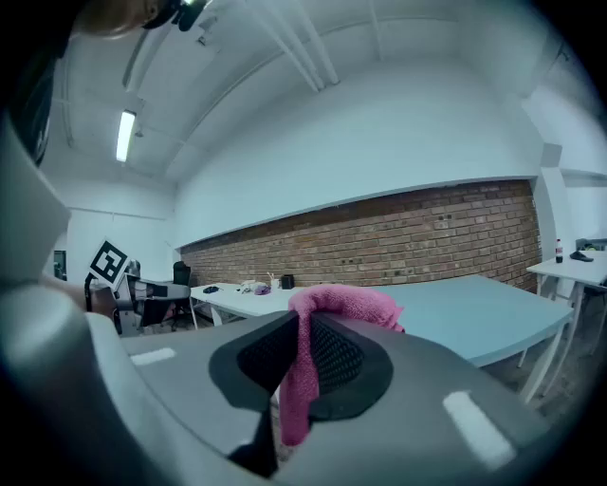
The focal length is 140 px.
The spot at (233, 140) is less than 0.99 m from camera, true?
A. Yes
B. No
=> B
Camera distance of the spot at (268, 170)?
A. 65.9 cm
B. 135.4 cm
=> B
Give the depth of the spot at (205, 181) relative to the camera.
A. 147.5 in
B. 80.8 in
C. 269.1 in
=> B
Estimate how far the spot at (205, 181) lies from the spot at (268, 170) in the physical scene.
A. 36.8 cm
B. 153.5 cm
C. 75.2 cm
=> B
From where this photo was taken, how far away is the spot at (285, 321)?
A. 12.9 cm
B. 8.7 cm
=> B
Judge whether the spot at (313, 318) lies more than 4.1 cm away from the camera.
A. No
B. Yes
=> B
